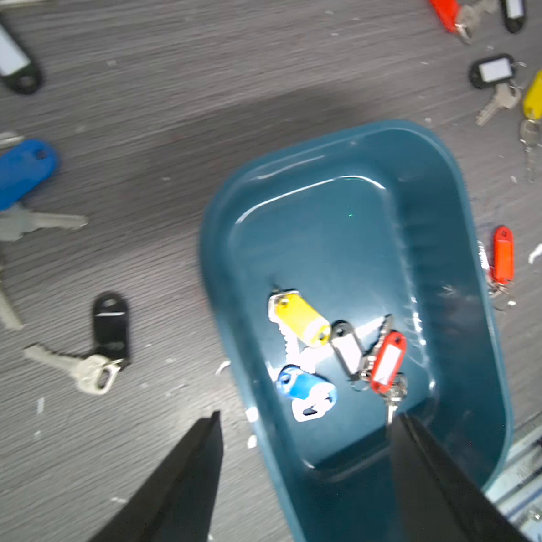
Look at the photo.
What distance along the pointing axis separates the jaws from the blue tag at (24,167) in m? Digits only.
0.119
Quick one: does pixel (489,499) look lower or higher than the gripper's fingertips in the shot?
lower
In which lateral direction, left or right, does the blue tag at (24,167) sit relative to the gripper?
left
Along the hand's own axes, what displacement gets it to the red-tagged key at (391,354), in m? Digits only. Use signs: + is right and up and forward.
0.075, -0.086, 0.129
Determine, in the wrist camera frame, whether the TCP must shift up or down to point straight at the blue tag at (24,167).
up
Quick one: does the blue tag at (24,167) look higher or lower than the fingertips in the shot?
higher
